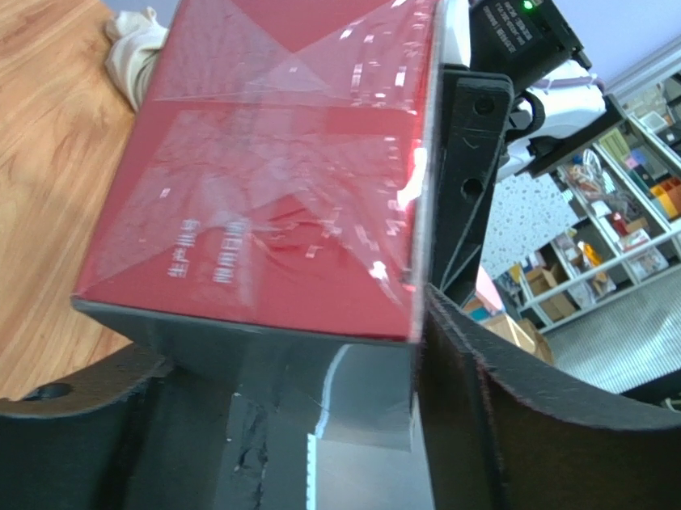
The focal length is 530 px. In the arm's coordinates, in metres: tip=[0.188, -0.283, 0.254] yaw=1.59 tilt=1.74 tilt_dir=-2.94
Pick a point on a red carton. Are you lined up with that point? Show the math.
Red carton: at (278, 153)
Spot straight below the gripper: below the picture
Gap right in the picture ≈ -0.053 m
Gap up in the picture ≈ -0.039 m (measured parallel to the ground, though from here the point appears above the landing spot)
Picture right, in the arm's axes = (cos(yaw), sin(yaw)) = (cos(1.59), sin(1.59)) = (-0.019, 1.000)
Picture up, in the arm's axes = (-sin(yaw), cos(yaw)) = (-1.000, -0.019)
Move = gap right · picture right + gap up · picture up = -0.053 · (-0.019, 1.000) + (-0.039) · (-1.000, -0.019) = (0.040, -0.052) m
New position = tip + move = (0.188, -0.283) + (0.040, -0.052) = (0.228, -0.335) m
Distance to move = √(0.040² + (-0.052)²) = 0.066 m
Lined up (within 0.02 m)? 0.066 ≥ 0.02, so no
